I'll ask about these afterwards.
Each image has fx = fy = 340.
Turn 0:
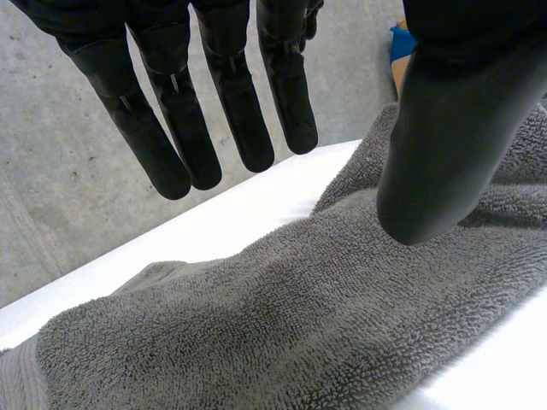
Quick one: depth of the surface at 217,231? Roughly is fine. 51 centimeters.
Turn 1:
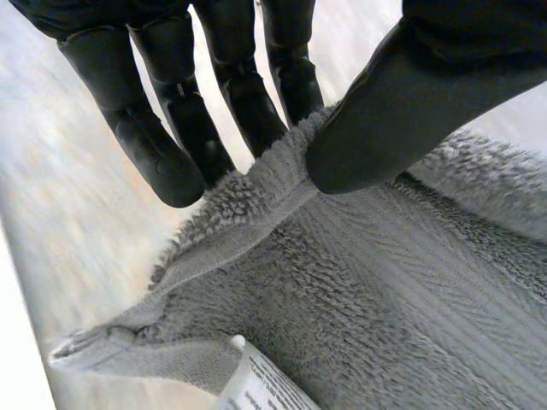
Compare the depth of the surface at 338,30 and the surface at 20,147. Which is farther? The surface at 338,30.
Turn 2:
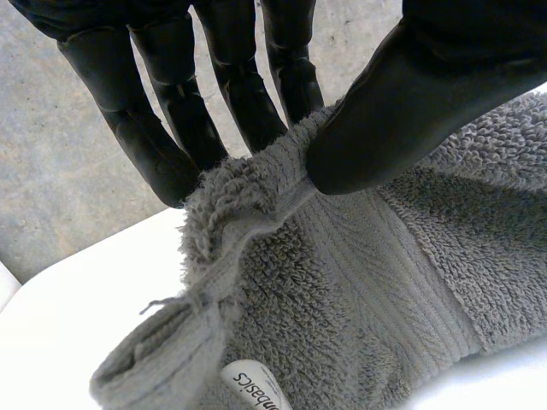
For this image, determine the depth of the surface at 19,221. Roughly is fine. 54 centimeters.
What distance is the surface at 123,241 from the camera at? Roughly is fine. 54 centimeters.
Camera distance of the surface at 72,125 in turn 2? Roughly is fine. 52 centimeters.
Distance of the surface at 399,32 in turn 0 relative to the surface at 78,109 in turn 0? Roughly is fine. 109 centimeters.
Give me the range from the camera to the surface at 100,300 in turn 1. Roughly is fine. 54 centimeters.
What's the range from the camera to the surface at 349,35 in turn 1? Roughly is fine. 78 centimeters.
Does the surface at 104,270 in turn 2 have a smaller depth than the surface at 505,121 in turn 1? Yes.
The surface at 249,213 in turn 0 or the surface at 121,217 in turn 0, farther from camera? The surface at 121,217 in turn 0.
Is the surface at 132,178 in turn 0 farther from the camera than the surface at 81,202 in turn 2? Yes.
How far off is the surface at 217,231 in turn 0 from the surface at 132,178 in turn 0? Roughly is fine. 26 centimeters.
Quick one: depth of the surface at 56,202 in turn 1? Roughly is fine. 55 centimeters.
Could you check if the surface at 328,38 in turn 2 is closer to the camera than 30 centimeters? No.
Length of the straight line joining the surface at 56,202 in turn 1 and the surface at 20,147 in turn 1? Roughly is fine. 11 centimeters.
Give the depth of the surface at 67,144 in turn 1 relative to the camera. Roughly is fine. 56 centimeters.
